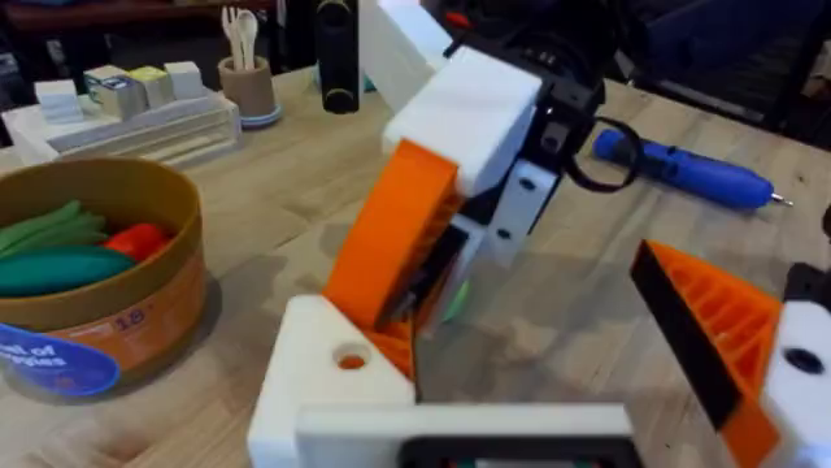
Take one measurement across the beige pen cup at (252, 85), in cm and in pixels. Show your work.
Real span ≈ 5.8 cm
Edges: (223, 90), (272, 82)
Span in the image = √((272 - 223)² + (90 - 82)²) = 50 px
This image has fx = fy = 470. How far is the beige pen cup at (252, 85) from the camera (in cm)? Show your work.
Distance = focal length · real span / span in the image = 470 · 5.8 / 50 = 54.5 cm
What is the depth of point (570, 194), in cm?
55.0
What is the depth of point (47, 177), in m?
0.313
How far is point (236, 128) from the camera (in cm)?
52.8
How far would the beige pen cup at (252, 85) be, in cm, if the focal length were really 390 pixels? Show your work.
Distance = focal length · real span / span in the image = 390 · 5.8 / 50 = 45.2 cm
